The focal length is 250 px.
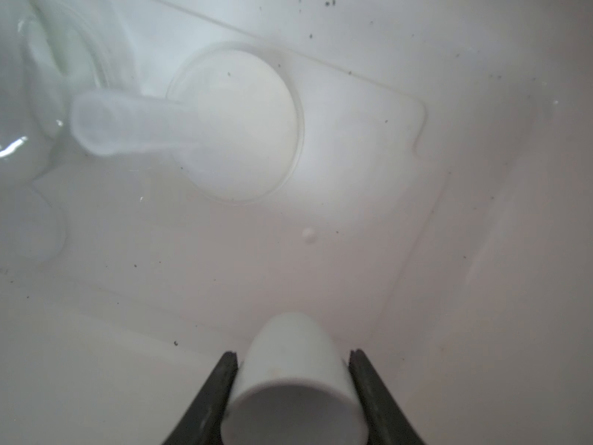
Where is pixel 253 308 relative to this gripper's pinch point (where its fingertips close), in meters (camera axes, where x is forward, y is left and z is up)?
(0.043, 0.020, 0.006)

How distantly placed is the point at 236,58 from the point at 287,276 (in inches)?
3.79

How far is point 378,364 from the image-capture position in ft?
0.47

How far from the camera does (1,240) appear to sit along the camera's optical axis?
0.13 metres

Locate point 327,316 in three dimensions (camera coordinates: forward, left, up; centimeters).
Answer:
(13.6, -1.7, -4.8)

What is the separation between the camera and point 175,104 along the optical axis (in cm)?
10.9

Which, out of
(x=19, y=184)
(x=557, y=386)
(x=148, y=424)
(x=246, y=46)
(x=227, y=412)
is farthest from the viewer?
(x=148, y=424)

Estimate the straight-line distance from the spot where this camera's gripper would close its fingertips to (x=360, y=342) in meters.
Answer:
0.06

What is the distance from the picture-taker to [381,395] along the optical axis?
70 mm

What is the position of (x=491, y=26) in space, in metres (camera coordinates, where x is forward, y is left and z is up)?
(0.097, -0.075, 0.070)

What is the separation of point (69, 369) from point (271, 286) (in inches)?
5.88

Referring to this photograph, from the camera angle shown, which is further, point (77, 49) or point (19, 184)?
point (19, 184)

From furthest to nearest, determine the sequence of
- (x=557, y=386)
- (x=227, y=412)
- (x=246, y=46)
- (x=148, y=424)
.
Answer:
(x=148, y=424) → (x=557, y=386) → (x=246, y=46) → (x=227, y=412)

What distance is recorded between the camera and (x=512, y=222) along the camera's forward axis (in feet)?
0.38

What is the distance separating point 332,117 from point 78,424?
0.25 metres

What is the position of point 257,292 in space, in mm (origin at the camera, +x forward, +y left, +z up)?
(134, 21, -35)

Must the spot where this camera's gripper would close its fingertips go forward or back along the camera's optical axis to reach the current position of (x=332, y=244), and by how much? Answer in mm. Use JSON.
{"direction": "forward", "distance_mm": 30}

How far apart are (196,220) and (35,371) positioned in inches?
6.24

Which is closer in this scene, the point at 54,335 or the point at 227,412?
the point at 227,412

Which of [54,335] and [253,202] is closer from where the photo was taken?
[253,202]

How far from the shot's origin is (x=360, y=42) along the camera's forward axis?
0.10m

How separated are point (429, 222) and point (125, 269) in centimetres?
15.9

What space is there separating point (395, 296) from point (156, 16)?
0.16 metres

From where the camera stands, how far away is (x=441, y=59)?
0.10 metres

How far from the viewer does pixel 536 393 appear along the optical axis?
14.6 centimetres

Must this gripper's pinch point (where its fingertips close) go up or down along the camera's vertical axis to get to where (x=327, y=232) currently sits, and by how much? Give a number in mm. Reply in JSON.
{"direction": "up", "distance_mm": 46}

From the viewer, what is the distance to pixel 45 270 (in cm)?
13.8
